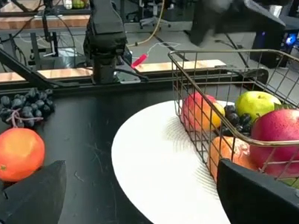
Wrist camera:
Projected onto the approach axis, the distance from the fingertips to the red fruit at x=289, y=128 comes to 13.5 centimeters.
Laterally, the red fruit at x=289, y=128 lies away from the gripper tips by 15.9 centimeters to the right.
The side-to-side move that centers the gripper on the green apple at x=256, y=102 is 21.1 centimeters to the right.
